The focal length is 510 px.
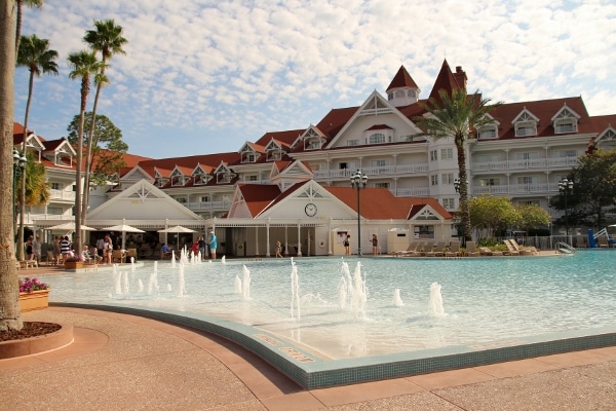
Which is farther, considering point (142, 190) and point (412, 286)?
point (142, 190)

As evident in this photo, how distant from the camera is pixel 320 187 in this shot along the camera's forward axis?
39.3m

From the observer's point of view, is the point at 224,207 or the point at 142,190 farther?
the point at 224,207

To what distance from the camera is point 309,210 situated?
127ft

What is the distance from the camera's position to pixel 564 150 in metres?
52.7

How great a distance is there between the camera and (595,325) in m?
9.44

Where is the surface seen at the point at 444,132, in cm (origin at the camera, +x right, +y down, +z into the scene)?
(979, -529, 3647)

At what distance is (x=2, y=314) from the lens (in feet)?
23.0

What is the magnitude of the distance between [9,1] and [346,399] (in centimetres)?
719

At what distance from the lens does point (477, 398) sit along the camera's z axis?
4.95 meters

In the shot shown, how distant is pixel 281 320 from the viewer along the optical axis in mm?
10125

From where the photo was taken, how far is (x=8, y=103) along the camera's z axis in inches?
289

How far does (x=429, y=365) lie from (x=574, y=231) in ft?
164

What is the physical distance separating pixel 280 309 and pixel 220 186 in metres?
50.2

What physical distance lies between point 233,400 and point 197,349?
215 centimetres

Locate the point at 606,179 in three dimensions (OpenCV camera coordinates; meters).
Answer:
(26.88, -2.36, 45.66)

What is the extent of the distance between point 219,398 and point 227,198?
56618mm

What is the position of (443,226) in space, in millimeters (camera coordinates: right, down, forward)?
(10753, 1676, 40344)

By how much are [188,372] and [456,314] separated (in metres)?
6.62

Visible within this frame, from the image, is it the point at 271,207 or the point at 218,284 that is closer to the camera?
the point at 218,284

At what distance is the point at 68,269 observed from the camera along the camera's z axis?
2375cm

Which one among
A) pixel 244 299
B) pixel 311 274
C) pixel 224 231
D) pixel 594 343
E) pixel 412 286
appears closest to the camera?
pixel 594 343

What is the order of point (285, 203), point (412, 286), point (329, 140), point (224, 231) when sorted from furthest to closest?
point (329, 140) > point (224, 231) > point (285, 203) > point (412, 286)
